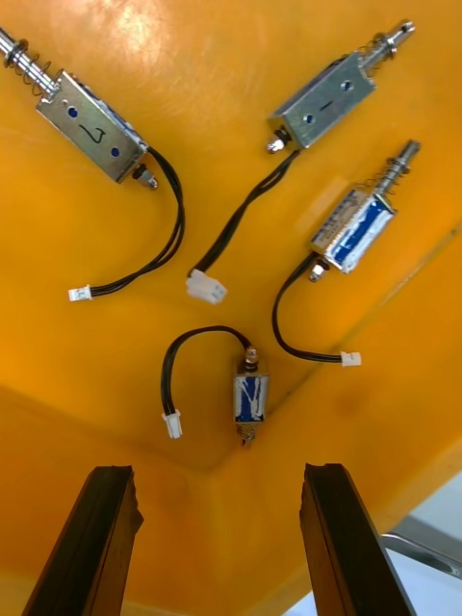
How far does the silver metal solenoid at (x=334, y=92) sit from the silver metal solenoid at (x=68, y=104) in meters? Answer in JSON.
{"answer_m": 0.079}
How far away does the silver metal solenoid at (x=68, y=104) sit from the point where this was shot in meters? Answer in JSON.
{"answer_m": 0.105}
